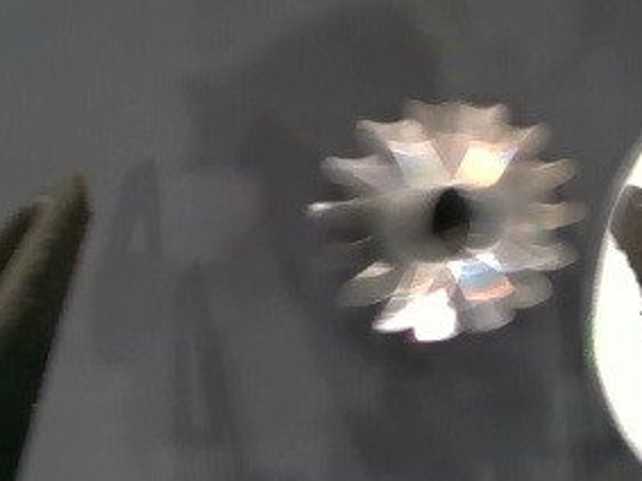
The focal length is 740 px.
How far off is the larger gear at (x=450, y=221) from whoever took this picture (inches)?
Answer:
Roughly 6.3 in.
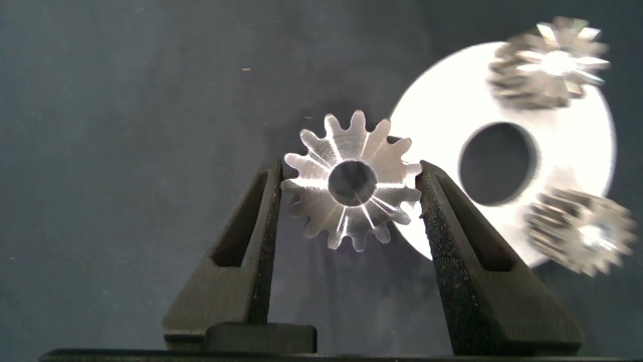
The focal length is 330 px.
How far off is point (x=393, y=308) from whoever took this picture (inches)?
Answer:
Roughly 8.5 in.
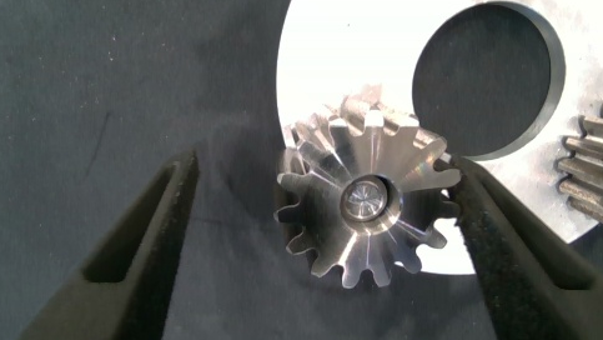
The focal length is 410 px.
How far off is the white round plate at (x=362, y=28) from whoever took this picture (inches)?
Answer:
Roughly 5.1 in.
